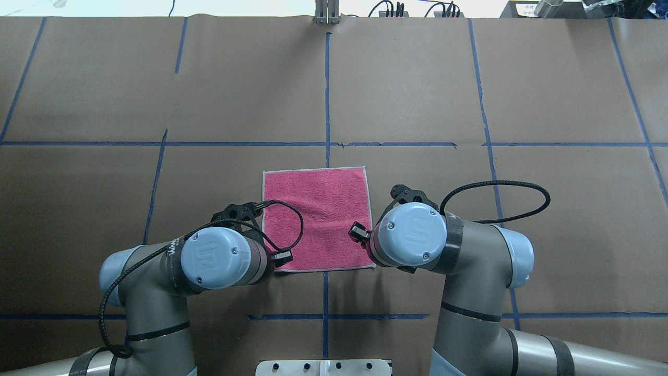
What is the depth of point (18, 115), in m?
0.917
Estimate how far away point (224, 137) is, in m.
0.902
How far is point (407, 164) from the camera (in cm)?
88.5
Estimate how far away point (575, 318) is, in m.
0.761
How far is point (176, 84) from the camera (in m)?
0.953
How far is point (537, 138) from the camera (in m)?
0.903
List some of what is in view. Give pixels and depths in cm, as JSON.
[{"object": "grey aluminium post", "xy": [326, 11], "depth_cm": 98.9}, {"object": "horizontal blue tape strip", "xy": [2, 142], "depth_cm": 89.0}]
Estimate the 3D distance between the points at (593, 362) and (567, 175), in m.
0.548
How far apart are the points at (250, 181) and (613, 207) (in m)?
0.850
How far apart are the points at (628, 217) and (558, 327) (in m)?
0.316
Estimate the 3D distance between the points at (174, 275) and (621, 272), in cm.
89.2
